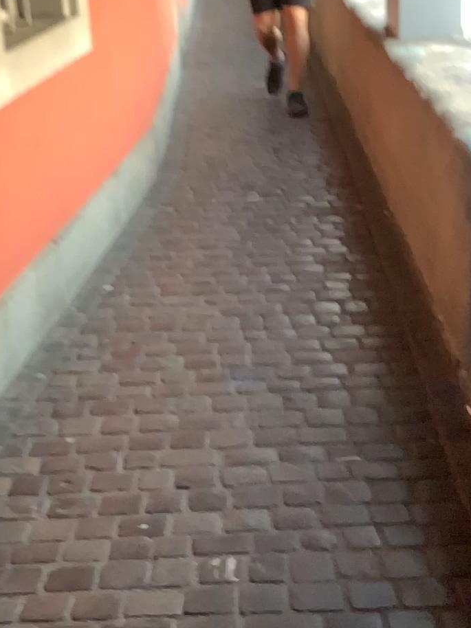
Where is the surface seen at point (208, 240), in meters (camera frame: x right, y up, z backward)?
(-0.10, 0.28, -4.15)

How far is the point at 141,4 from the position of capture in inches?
185

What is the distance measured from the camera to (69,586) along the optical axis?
2.24 metres

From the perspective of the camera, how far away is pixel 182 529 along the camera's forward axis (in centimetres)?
241

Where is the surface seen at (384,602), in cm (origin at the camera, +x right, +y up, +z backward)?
(29, -56, -214)

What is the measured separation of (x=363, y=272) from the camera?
380cm

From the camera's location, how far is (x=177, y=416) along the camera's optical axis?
9.47ft

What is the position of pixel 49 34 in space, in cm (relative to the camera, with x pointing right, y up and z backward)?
(-60, 89, -350)

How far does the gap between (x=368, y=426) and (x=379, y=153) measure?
5.95ft

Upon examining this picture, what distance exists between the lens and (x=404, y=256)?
12.7 feet

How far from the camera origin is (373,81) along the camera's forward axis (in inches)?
175

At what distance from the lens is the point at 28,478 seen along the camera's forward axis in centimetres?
263

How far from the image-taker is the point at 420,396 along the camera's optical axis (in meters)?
2.93

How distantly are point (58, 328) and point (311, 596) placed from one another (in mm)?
1546
